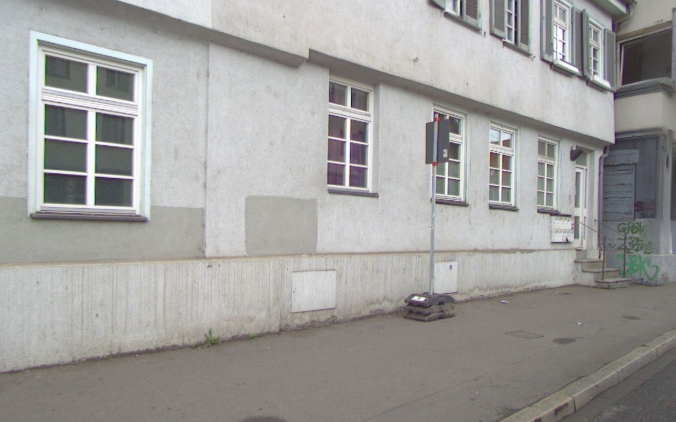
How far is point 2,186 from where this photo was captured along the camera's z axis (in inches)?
175

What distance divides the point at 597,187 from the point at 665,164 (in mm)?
1679

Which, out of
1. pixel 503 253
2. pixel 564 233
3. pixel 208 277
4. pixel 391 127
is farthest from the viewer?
pixel 564 233

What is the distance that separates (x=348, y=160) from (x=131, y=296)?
12.7ft

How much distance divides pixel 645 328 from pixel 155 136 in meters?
7.09

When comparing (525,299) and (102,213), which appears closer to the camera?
(102,213)

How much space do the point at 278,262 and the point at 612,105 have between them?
11.5 m

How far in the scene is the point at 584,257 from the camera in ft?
43.3

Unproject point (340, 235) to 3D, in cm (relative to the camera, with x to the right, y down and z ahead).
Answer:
(1, 34, 748)

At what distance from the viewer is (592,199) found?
1432 centimetres

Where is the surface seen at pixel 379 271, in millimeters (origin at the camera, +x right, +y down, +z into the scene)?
(611, 889, 7936)

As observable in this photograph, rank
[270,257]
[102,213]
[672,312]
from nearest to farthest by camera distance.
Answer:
[102,213] < [270,257] < [672,312]

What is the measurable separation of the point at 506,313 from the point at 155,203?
5803 millimetres

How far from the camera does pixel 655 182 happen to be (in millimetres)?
14282

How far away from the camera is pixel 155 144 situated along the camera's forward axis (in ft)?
18.1

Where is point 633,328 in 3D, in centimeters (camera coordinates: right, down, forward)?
(409, 159, 761)

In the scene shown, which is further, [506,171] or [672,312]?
[506,171]

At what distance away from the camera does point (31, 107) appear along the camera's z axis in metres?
4.66

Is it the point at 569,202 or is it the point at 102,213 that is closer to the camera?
the point at 102,213

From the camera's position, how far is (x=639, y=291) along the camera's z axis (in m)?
12.0

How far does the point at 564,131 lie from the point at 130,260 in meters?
10.9

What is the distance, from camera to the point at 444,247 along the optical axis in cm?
936

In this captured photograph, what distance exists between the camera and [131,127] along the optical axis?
17.9 feet
